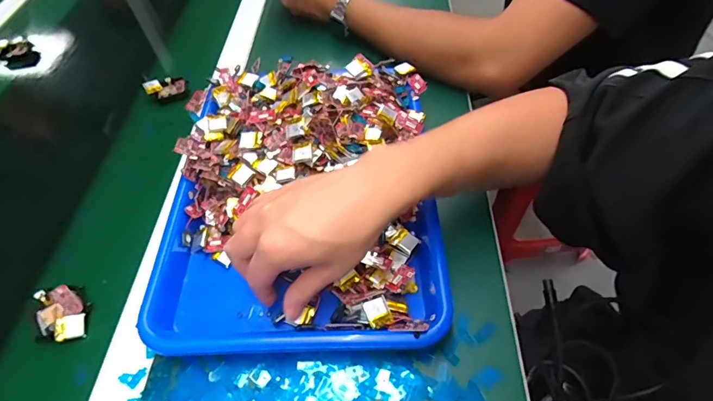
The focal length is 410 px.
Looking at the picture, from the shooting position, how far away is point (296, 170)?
0.384 meters

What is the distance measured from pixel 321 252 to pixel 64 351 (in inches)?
9.70

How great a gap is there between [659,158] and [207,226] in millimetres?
364

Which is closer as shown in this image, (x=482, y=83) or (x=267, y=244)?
(x=267, y=244)

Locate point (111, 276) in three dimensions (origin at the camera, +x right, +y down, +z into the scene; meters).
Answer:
(-0.233, 0.073, 0.387)

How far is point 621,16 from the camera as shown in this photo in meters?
0.499

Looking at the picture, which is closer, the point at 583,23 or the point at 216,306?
the point at 216,306

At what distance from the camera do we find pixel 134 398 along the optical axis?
31.7cm

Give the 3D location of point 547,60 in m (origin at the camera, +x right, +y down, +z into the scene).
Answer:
(0.220, -0.162, 0.468)

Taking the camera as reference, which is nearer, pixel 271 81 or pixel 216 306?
pixel 216 306

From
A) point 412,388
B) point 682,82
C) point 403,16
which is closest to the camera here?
point 682,82

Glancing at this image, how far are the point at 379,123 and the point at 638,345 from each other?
35.9 centimetres

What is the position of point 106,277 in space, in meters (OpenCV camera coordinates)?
(-0.237, 0.074, 0.386)

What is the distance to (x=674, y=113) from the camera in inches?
10.03

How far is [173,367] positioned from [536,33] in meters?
0.486

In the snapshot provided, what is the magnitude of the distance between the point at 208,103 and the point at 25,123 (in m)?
0.900

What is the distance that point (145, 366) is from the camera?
13.01 inches

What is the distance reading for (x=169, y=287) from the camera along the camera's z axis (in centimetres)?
35.4

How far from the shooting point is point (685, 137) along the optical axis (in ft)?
0.804

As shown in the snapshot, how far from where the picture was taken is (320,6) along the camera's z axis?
1.852 ft

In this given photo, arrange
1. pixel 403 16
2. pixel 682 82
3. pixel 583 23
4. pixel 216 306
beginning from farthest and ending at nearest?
pixel 403 16 → pixel 583 23 → pixel 216 306 → pixel 682 82

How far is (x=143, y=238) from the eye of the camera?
0.410 metres
